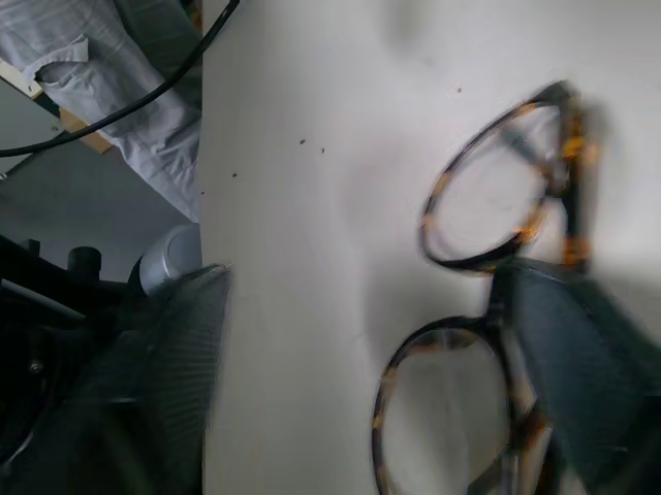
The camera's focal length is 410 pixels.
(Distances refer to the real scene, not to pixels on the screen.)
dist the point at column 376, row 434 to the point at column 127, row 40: 81.9 cm
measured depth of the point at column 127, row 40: 71.7 cm
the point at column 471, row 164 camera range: 14.0 cm
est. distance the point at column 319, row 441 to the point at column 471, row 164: 10.4 cm
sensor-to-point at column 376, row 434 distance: 12.0 cm
